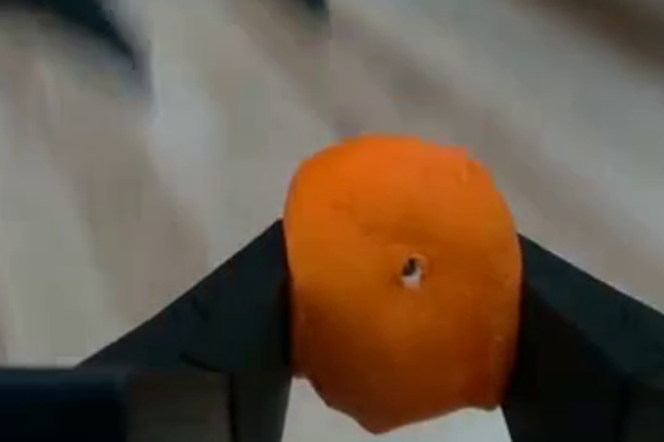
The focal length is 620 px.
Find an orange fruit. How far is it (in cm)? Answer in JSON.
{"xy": [398, 223], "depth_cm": 8.2}
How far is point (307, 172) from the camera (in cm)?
9.2
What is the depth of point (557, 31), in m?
0.38
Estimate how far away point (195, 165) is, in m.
0.32
